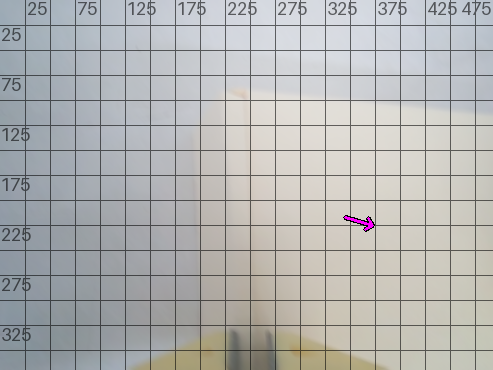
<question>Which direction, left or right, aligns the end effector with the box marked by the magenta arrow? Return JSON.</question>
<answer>{"estimate": "right"}</answer>
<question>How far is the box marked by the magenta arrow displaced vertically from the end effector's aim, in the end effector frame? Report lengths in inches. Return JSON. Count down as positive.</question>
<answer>{"down_in": -1.0}</answer>
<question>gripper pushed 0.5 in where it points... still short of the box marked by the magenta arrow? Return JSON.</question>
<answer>{"estimate": true}</answer>
